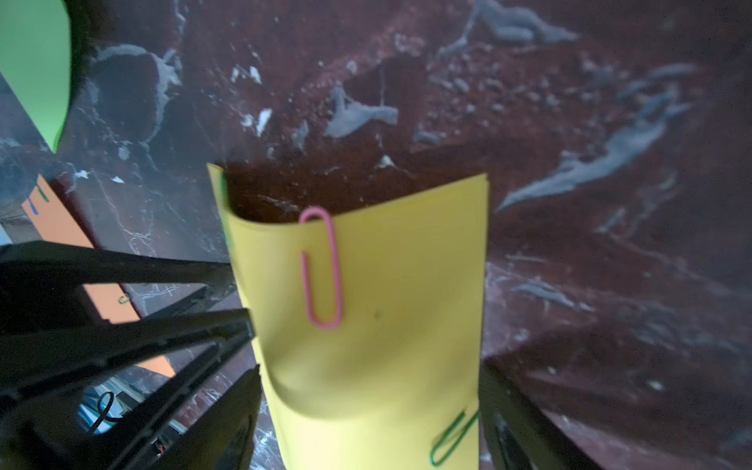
> Suppose someone at the camera is told the pink clip seen at (x=314, y=211) is leftward of the green paperclip seen at (x=476, y=415). Were they told the truth?
Yes
> Would pushing the green paperclip seen at (x=476, y=415) to the left, as seen from the camera, move it toward the pink clip seen at (x=314, y=211)?
Yes
> Suppose the picture is drawn on a screen starting at its top row. Which shows up first, the pink clip seen at (x=314, y=211) or the green paperclip seen at (x=476, y=415)?
The pink clip
